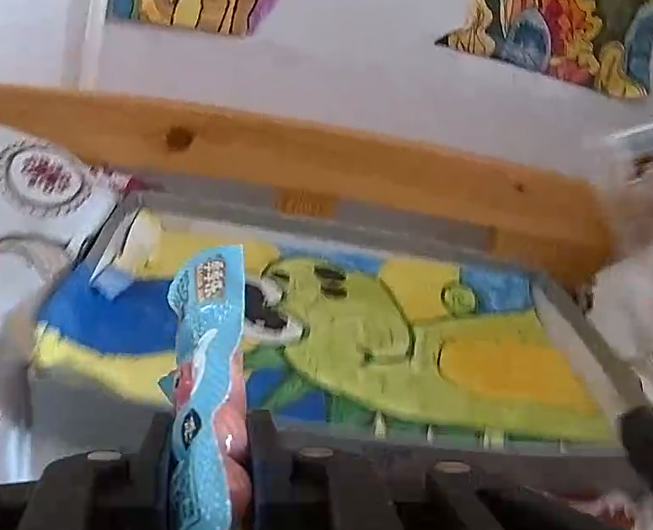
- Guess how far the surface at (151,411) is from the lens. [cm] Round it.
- 26 cm.
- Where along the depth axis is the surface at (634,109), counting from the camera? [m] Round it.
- 0.58 m.
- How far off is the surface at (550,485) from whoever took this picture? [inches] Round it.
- 12 in.
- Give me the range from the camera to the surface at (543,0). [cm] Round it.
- 54 cm.
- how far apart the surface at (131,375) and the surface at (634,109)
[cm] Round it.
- 55 cm.
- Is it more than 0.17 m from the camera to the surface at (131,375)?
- Yes.
